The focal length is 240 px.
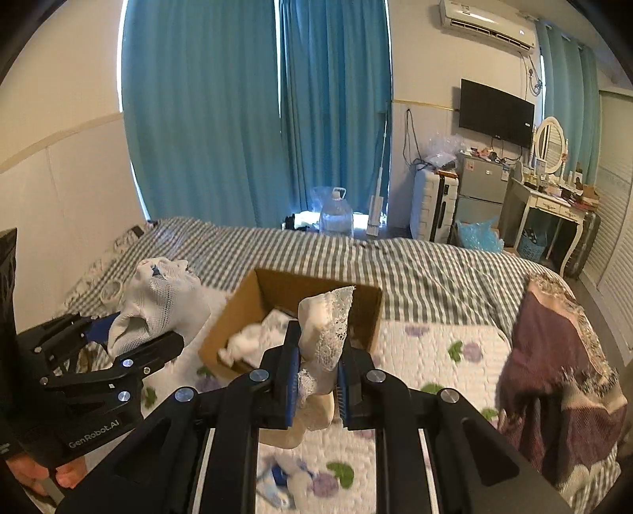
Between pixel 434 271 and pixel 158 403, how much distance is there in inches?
24.80

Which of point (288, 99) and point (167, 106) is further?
point (288, 99)

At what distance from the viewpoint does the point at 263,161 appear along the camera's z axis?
65.29 inches

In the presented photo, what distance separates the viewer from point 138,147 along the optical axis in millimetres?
688

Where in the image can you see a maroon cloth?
(554, 356)

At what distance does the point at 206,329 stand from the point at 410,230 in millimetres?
1912

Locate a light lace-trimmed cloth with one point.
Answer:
[328, 328]

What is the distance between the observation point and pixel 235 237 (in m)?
0.693

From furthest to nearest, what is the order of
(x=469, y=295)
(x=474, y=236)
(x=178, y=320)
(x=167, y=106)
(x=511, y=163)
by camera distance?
(x=511, y=163) → (x=474, y=236) → (x=167, y=106) → (x=469, y=295) → (x=178, y=320)

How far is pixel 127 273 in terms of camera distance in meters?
0.586

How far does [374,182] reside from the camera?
6.689 feet

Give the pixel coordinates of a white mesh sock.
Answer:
(158,304)

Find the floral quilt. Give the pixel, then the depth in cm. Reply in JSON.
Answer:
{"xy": [435, 348], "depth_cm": 36.8}

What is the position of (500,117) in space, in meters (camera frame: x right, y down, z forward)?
(1.480, -1.194, 1.255)

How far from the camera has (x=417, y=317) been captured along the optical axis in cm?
42.6

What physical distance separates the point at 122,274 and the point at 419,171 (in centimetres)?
187.9

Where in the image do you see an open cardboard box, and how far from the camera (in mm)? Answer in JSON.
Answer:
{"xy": [237, 316], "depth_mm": 373}

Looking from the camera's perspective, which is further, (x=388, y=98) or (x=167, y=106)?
(x=388, y=98)

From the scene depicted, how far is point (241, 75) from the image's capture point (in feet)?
3.820

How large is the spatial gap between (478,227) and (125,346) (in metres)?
1.707

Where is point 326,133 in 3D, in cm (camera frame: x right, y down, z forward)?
(8.9, -116.3, 191.5)

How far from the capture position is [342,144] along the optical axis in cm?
195.0

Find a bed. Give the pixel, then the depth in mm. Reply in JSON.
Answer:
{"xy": [415, 269], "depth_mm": 506}
